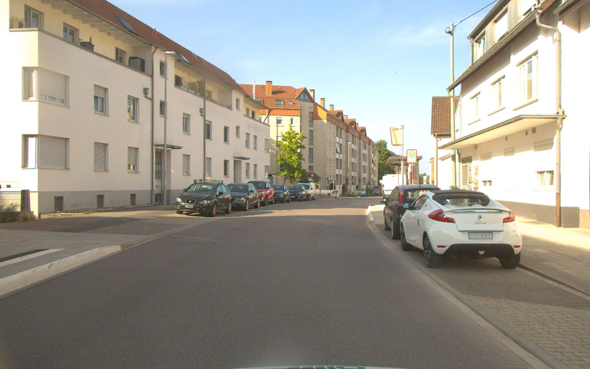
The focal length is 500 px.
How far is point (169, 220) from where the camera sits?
63.0 ft

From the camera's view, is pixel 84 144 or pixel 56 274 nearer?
pixel 56 274

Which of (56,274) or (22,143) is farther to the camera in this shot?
(22,143)

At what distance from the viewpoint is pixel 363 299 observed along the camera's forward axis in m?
6.53

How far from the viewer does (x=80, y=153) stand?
77.9ft

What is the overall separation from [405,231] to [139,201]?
69.3 ft

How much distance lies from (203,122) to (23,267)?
3057 centimetres

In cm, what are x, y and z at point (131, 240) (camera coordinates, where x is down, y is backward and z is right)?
(145, -1272, -432)

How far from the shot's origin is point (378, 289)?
7183 millimetres

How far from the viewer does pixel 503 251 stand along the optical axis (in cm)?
882

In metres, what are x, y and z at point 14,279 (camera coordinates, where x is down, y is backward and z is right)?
(1.36, -7.27, -4.18)

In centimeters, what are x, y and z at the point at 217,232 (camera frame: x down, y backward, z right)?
(148, -1528, -255)

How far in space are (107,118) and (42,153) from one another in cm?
483

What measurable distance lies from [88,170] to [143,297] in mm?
19750

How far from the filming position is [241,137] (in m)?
46.1

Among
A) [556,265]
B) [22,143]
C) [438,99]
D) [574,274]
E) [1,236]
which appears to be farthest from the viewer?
[438,99]

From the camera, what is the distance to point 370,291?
23.1 ft

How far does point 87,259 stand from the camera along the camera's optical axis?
966 centimetres

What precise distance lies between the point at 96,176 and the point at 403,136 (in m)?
15.3

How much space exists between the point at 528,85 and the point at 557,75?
278 centimetres

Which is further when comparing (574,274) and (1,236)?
(1,236)

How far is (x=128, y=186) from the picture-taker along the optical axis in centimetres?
2783

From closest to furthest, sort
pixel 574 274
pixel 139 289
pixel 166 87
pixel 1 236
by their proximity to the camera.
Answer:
pixel 139 289 → pixel 574 274 → pixel 1 236 → pixel 166 87
